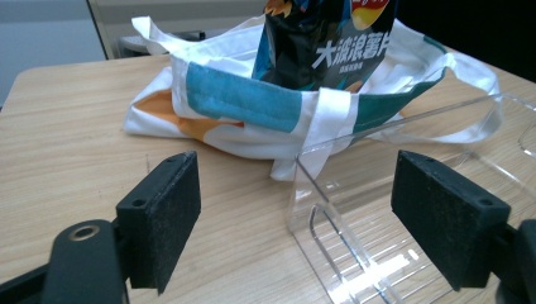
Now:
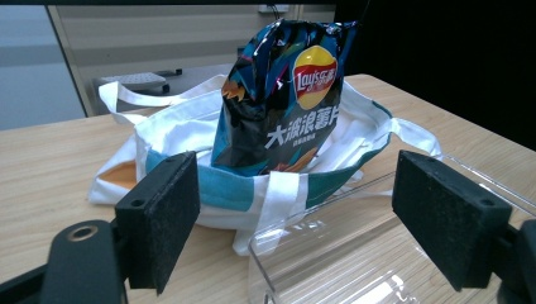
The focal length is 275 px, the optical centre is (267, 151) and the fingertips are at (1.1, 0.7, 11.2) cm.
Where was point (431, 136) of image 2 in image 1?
[491, 74]
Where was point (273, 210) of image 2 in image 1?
[322, 128]
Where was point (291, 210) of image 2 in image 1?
[339, 132]
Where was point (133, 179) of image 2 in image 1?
[168, 109]
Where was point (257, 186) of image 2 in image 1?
[304, 103]
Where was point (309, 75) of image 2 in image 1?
out of view
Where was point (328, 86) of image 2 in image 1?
[382, 7]
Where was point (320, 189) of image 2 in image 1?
[369, 114]
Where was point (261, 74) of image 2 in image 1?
out of view
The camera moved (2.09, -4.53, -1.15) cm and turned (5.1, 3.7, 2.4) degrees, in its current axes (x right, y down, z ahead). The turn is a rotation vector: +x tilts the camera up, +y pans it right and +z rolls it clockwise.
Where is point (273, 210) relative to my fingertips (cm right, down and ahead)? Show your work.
Match in image 1: (322, 128)
Lens distortion: small
Corrected for the turn = (322, 128) rotated by (-5.1, -3.7, -2.4) degrees = (303, 151)
Parallax in y = 151 - 210 = -59 px
Pixels from centre = 151 - 151 = 0 px
Depth = (focal length · move down - pixels from centre · move ahead) / parallax = (275 · (-4.53) - 0 · (-1.15)) / (-59) = (-1245.75 - 0) / (-59) = -1245.75 / (-59) = 21.1 cm
Right of the camera = (x - centre x) · depth / focal length = (273 - 267) · 21.1 / 275 = 0.5 cm
Down from the camera = (y - centre y) · depth / focal length = (210 - 151) · 21.1 / 275 = 4.5 cm
From the fingertips = (right, down, depth) - fingertips = (0.5, 4.5, 21.1) - (1.1, 0.7, 11.2) = (-0.6, 3.8, 9.9) cm
Is that point where the fingertips would close? no
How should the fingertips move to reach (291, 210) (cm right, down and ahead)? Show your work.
Match in image 1: (339, 132)
Lens distortion: small
Corrected for the turn = (339, 132) rotated by (-5.1, -3.7, -2.4) degrees = (320, 154)
Parallax in y = 154 - 210 = -56 px
Pixels from centre = 154 - 151 = 3 px
Depth = (focal length · move down - pixels from centre · move ahead) / parallax = (275 · (-4.53) - 3 · (-1.15)) / (-56) = (-1245.75 - (-3.45)) / (-56) = -1242.3 / (-56) = 22.2 cm
Right of the camera = (x - centre x) · depth / focal length = (291 - 267) · 22.2 / 275 = 1.9 cm
Down from the camera = (y - centre y) · depth / focal length = (210 - 151) · 22.2 / 275 = 4.8 cm
From the fingertips = (right, down, depth) - fingertips = (1.9, 4.8, 22.2) - (1.1, 0.7, 11.2) = (0.8, 4.1, 11.0) cm
Is that point where the fingertips would close? no
